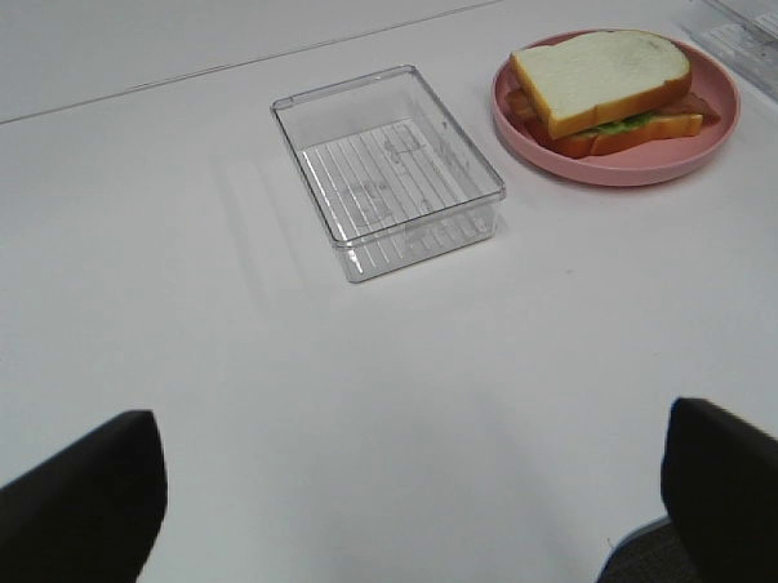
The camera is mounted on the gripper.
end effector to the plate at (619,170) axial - 15.5 inches.
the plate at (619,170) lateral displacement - Right by 6.7 inches.
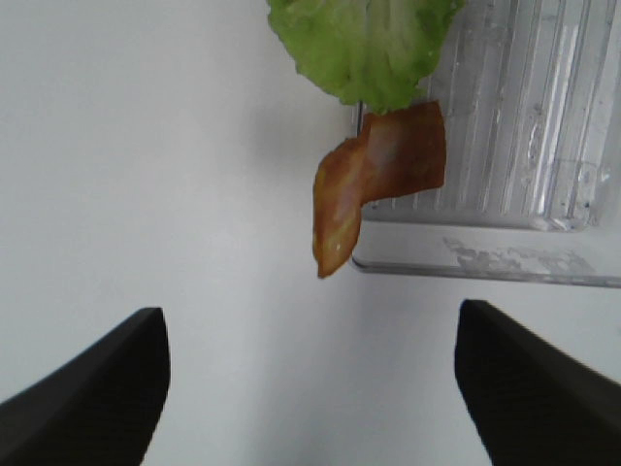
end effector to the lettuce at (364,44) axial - 3.4 inches.
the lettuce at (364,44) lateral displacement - Right by 0.9 inches.
